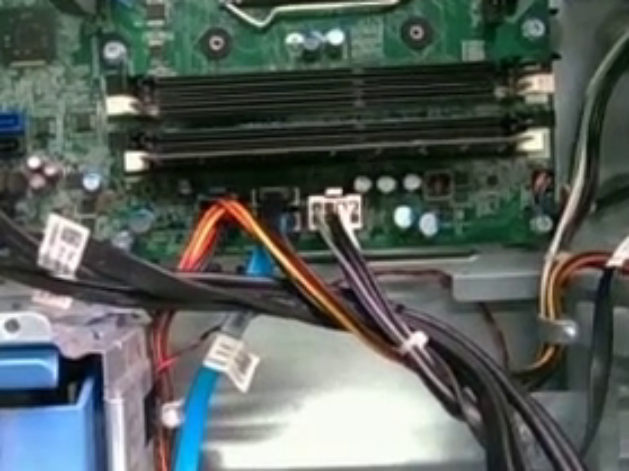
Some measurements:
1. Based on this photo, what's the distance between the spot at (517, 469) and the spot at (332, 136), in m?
0.136 metres
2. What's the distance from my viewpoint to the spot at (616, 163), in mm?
The depth is 354 millimetres.
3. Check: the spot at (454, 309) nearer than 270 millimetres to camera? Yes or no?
No
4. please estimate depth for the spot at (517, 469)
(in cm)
25.1 centimetres.
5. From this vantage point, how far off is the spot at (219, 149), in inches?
The spot at (219, 149) sits about 12.7 inches away.
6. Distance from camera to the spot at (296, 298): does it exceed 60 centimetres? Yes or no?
No
